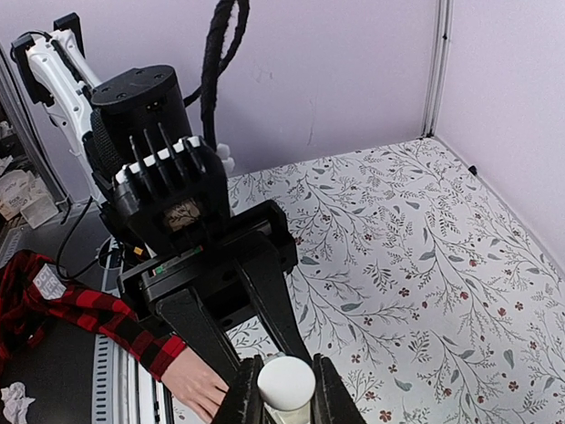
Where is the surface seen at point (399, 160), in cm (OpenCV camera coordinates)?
(28.1, -12.3, 70.6)

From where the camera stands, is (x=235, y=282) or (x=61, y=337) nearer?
(x=235, y=282)

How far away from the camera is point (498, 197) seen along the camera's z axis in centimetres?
60.1

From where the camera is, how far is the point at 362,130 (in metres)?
0.791

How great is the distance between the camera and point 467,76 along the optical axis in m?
0.606

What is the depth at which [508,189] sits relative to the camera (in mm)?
569

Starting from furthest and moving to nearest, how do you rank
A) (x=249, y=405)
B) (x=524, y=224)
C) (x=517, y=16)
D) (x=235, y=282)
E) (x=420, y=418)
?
(x=524, y=224) > (x=517, y=16) > (x=420, y=418) > (x=235, y=282) > (x=249, y=405)

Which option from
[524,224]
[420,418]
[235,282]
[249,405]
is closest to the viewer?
[249,405]

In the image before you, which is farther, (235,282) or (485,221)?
(485,221)

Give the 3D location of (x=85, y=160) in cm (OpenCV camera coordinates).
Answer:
(-29.1, -7.6, 39.1)

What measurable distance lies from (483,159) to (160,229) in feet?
2.498

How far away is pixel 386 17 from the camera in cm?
59.2

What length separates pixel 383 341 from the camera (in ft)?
1.329

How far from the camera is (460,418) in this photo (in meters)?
0.301

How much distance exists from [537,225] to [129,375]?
799 mm

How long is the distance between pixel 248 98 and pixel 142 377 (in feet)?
1.927

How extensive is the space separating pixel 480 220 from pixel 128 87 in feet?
2.078

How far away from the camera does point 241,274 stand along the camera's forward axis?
14.5cm

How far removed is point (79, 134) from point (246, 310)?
0.234m

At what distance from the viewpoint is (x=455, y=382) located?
1.116ft

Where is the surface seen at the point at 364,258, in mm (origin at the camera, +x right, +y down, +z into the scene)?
(141, 79, 516)

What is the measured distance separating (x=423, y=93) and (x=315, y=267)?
583 mm

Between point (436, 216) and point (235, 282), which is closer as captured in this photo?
point (235, 282)
